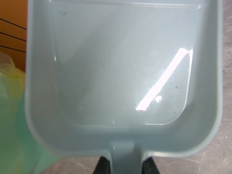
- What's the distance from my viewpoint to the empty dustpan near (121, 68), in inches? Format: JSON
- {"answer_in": 3.2}
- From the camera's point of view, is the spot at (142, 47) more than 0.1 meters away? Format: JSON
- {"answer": false}
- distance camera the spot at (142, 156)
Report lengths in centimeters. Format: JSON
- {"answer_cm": 7.3}
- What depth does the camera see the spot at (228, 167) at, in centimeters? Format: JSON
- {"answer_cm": 20.2}
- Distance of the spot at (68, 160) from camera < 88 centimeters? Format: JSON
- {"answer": true}
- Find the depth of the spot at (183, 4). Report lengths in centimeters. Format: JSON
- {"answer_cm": 7.1}
